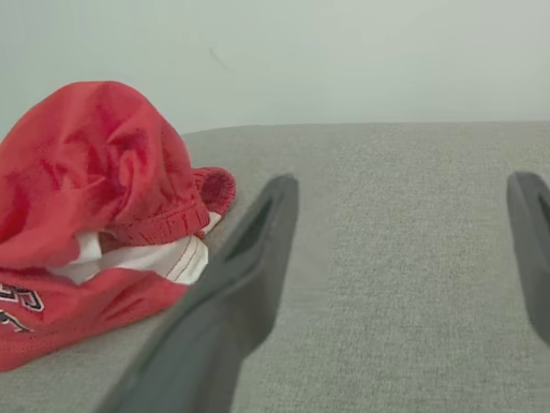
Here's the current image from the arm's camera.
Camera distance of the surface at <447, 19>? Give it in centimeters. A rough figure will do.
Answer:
56 centimeters
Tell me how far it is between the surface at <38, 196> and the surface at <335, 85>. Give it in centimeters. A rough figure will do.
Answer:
43 centimeters
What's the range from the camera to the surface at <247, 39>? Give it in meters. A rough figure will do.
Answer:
0.66 meters
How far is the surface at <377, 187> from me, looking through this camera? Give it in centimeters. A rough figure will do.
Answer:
37 centimeters
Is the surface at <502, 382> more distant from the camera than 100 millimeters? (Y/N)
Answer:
Y
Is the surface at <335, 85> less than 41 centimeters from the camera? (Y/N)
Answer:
N
